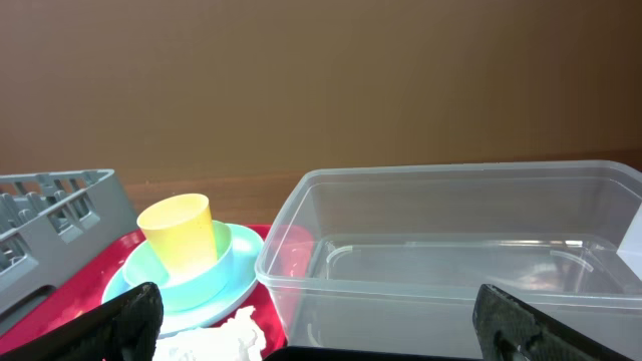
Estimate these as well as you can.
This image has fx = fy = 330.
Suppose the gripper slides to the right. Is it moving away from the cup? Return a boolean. true
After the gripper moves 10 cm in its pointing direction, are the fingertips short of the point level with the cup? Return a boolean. true
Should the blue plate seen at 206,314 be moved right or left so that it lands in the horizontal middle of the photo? right
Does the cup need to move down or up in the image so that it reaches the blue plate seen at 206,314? down
